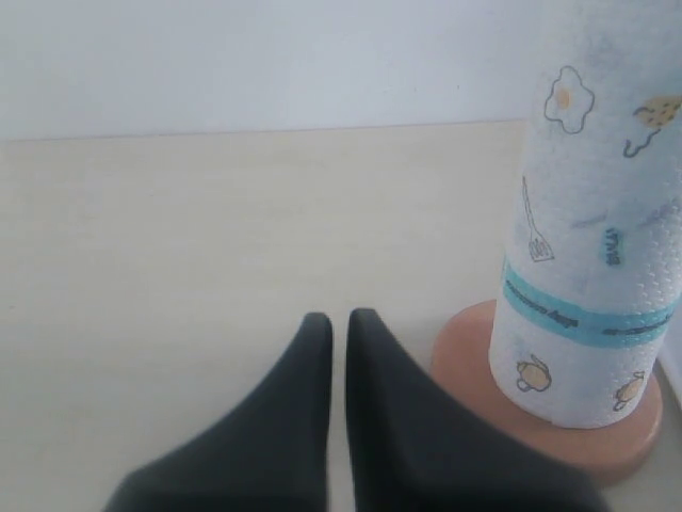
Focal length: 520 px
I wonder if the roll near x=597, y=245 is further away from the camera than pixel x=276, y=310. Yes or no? no
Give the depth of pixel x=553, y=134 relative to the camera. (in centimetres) It's about 19.5 centimetres away.
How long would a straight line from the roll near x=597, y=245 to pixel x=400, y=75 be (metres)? 0.455 metres or so.
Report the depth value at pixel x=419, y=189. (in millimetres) I'd say 522 millimetres.
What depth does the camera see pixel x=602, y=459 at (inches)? 10.9 inches.
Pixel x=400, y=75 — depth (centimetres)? Roughly 61.8 centimetres.
